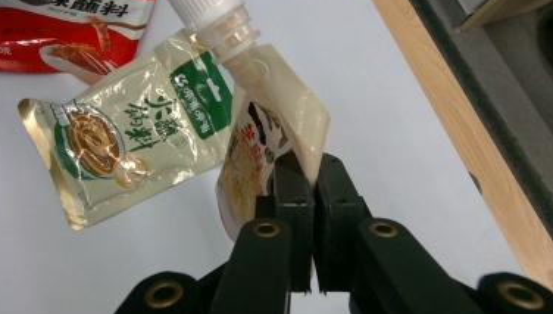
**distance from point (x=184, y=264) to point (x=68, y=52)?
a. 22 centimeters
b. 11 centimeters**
a

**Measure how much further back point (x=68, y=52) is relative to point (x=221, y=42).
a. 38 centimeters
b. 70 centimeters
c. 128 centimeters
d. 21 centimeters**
d

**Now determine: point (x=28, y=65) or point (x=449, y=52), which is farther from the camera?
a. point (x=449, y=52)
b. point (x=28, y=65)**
a

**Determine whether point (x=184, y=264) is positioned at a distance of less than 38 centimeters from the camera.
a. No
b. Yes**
b

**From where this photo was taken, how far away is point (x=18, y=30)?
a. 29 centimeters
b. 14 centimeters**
a

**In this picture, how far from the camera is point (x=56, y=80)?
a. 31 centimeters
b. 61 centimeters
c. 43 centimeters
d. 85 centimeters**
a

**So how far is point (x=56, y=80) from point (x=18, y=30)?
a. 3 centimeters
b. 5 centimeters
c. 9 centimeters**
b

